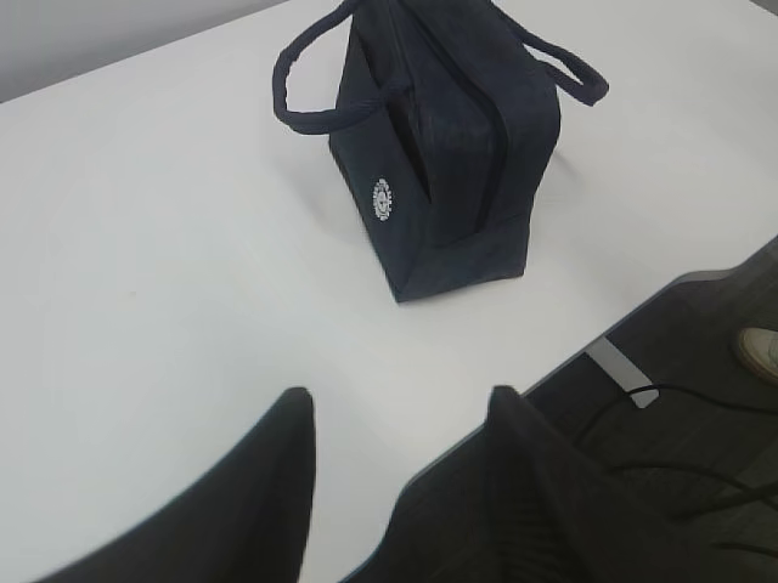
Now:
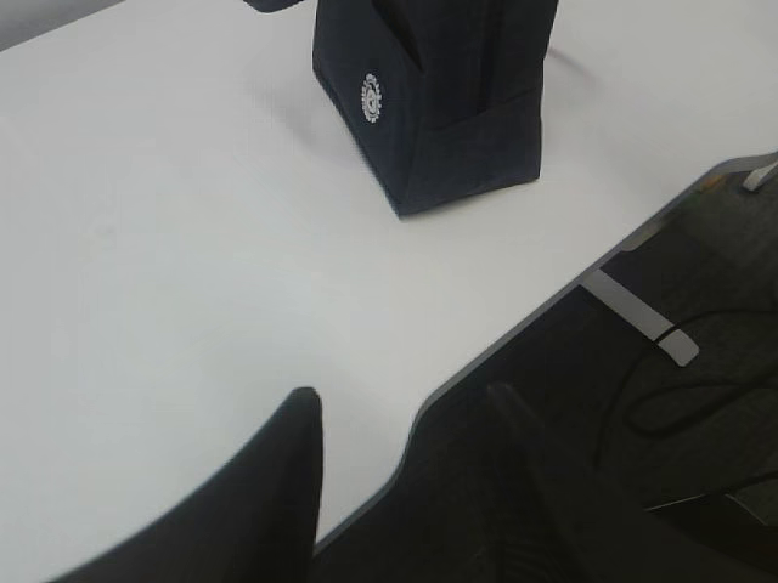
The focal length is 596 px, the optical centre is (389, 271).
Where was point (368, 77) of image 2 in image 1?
[381, 181]
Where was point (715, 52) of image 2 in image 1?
[693, 161]
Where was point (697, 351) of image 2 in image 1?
[660, 396]
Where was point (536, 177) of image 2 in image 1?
[521, 274]
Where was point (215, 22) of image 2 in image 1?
[240, 84]
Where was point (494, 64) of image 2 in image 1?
[492, 198]
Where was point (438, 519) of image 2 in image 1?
[405, 538]
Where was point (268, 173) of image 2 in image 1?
[282, 246]
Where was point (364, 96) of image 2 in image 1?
[375, 194]
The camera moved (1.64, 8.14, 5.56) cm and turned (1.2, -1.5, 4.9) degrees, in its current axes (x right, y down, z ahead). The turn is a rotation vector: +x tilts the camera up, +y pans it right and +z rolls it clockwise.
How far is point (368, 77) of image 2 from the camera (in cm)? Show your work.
Same point in image 1: (381, 181)
Lens distortion: small
Without the rotation = (381, 181) rotated by (-1.2, 1.5, -4.9) degrees = (389, 194)
Disparity in y = 194 - 77 = 117 px
Pixels from centre = 194 - 271 = -77 px
Depth = (focal length * move down - pixels from centre * move ahead) / disparity = (596 * 8.14 - (-77) * 5.56) / 117 = (4851.44 - (-428.12)) / 117 = 5279.56 / 117 = 45.1 cm
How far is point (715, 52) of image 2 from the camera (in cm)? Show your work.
Same point in image 1: (693, 161)
Lens distortion: small
Without the rotation = (693, 161) rotated by (-1.2, 1.5, -4.9) degrees = (701, 146)
Disparity in y = 146 - 52 = 94 px
Pixels from centre = 146 - 271 = -125 px
Depth = (focal length * move down - pixels from centre * move ahead) / disparity = (596 * 8.14 - (-125) * 5.56) / 94 = (4851.44 - (-695)) / 94 = 5546.44 / 94 = 59.0 cm
